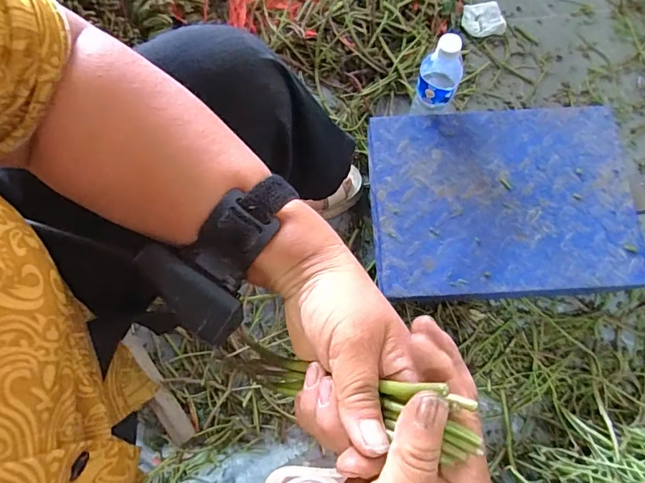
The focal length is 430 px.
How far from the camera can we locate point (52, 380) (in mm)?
188

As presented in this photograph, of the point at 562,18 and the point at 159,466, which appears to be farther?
the point at 562,18

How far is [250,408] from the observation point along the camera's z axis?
69.1 centimetres

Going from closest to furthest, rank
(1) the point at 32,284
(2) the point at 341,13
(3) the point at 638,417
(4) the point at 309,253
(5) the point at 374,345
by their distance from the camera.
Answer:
(1) the point at 32,284 → (5) the point at 374,345 → (4) the point at 309,253 → (3) the point at 638,417 → (2) the point at 341,13

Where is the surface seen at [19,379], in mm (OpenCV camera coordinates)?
(-117, 54, 172)

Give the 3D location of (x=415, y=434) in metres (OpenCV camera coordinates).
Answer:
(0.040, 0.083, 0.184)

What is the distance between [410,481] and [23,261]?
0.187m

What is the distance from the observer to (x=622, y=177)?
686 millimetres

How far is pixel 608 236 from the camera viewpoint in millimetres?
651

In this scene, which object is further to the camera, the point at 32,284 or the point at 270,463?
the point at 270,463

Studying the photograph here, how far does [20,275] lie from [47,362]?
0.126ft

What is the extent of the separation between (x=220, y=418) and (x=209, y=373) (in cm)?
7.2

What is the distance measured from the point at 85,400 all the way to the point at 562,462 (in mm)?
656

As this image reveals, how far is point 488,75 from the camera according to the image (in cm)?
84.0

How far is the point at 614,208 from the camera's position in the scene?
664 millimetres

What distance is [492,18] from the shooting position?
2.809 ft

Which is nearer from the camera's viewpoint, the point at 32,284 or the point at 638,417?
the point at 32,284

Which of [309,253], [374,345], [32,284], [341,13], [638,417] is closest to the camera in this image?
[32,284]

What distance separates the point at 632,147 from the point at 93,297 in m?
0.916

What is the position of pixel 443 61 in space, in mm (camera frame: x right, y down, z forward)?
(183, -271, 643)

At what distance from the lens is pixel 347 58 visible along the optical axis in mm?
815

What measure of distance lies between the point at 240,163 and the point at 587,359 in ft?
2.292

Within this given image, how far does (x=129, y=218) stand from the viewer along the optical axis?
0.266 m
